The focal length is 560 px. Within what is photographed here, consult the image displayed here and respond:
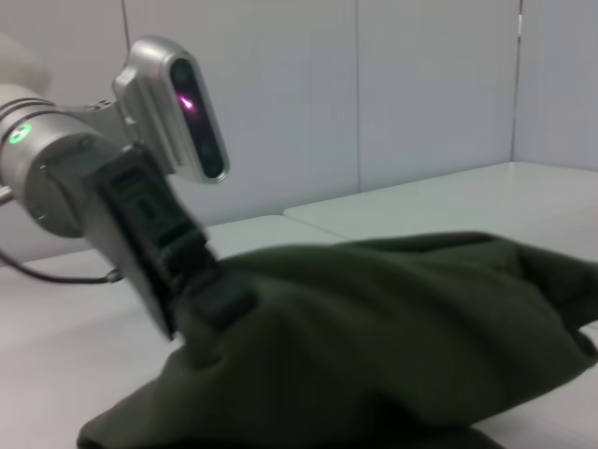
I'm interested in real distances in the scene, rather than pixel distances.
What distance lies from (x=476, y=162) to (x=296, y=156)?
0.444 meters

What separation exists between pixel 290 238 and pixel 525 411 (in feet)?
1.515

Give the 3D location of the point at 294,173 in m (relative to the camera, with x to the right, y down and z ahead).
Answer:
(-0.016, -0.089, 0.964)

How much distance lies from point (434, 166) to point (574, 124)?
27.5 centimetres

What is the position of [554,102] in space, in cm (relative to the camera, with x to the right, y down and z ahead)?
(49.7, -24.5, 113.7)

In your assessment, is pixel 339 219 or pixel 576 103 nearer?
pixel 339 219

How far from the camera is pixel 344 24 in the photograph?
953 millimetres

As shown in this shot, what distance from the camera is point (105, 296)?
0.616 metres

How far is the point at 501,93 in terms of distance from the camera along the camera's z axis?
3.894 feet

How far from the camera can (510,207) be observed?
2.896 ft

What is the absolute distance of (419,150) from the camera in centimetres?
110.6

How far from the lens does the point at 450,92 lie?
3.658 ft

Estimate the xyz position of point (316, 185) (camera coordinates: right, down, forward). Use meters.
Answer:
(0.021, -0.070, 0.994)

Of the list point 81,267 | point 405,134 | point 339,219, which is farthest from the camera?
point 405,134

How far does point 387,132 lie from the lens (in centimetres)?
105.3

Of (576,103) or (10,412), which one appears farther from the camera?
(576,103)

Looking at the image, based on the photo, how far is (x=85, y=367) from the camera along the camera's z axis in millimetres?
463

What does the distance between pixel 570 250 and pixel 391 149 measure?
455mm

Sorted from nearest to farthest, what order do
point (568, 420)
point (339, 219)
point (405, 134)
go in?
point (568, 420), point (339, 219), point (405, 134)

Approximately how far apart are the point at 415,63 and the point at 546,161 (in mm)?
364

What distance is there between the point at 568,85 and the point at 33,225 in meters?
0.974

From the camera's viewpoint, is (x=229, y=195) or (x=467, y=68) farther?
(x=467, y=68)

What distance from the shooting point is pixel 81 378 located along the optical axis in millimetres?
446
